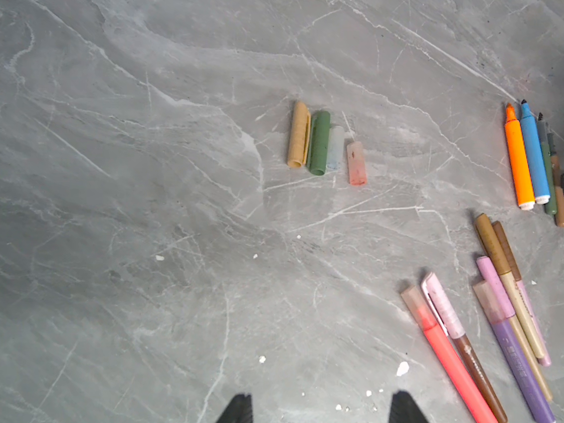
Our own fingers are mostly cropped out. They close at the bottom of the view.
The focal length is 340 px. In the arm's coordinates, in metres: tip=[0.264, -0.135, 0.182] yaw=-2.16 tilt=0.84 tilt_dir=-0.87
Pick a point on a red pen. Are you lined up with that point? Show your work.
Red pen: at (455, 378)
Where the gripper would land, going straight down: (250, 372)
Error right in the image ≈ 0.174 m
Error up in the image ≈ -0.008 m
Image right, in the arm's axes = (cos(yaw), sin(yaw)) = (cos(-2.16), sin(-2.16)) = (-0.556, -0.831)
Image up, in the arm's axes = (-sin(yaw), cos(yaw)) = (0.831, -0.556)
Move = error right × image right + error up × image up = 0.174 × (-0.556, -0.831) + (-0.008) × (0.831, -0.556) = (-0.103, -0.140) m
Target = tip + move = (0.264, -0.135) + (-0.103, -0.140) = (0.161, -0.275) m
Length of the move = √((-0.103)² + (-0.140)²) = 0.174 m
Lined up (within 0.02 m)? 0.174 ≥ 0.02, so no
